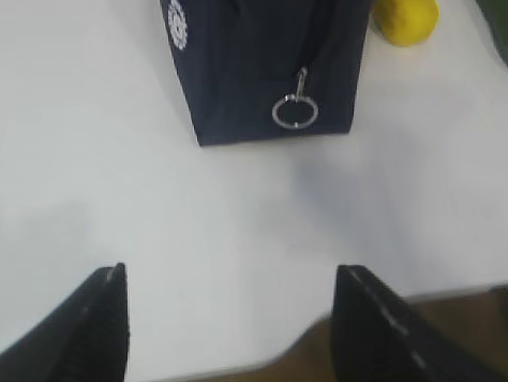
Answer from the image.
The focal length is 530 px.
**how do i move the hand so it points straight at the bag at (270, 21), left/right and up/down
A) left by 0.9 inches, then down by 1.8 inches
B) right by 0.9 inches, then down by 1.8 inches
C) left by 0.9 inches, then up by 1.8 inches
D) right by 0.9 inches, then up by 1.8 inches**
D

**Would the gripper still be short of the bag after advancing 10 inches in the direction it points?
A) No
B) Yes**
A

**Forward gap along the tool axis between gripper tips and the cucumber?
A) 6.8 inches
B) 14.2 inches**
B

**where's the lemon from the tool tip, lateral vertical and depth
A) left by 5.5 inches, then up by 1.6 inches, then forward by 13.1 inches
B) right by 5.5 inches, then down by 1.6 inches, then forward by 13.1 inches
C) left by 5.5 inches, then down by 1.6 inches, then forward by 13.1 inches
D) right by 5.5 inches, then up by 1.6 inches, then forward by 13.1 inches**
D

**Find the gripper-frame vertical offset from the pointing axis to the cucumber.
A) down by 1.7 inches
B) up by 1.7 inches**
B

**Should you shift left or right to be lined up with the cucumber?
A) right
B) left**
A

